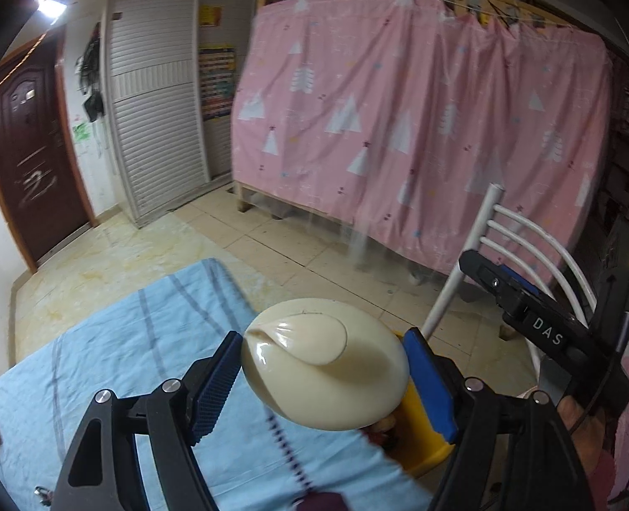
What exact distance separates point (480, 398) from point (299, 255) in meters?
1.456

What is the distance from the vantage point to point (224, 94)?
6.060 feet

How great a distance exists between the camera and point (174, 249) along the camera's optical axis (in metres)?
1.533

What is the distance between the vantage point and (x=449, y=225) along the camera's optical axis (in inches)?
41.80

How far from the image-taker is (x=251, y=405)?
0.187 m

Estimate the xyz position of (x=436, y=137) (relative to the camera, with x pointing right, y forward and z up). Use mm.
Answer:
(524, 947, 524)

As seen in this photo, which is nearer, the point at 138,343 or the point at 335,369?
the point at 335,369

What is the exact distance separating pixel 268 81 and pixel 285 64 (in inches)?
5.86

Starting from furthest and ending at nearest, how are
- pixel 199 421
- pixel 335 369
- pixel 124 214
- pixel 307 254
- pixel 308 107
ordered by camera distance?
pixel 124 214, pixel 307 254, pixel 308 107, pixel 335 369, pixel 199 421

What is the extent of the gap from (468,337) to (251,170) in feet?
5.230

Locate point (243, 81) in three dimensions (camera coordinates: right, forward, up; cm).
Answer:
(-46.1, 133.9, 112.8)

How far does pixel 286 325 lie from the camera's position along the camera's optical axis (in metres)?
0.103

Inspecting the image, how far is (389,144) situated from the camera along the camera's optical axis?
42.13 inches

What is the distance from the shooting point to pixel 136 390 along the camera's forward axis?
0.179 meters

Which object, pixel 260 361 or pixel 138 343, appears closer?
pixel 260 361

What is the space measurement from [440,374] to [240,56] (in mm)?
2581

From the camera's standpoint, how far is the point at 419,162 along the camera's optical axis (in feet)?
3.309

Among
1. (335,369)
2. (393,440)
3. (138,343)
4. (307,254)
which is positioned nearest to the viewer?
(335,369)

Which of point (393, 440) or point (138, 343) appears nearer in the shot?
point (138, 343)

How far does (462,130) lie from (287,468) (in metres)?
1.221

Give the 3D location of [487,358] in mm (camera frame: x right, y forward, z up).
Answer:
(850, 975, -495)

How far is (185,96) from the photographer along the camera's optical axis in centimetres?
153.0

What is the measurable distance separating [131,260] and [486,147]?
2.120 meters
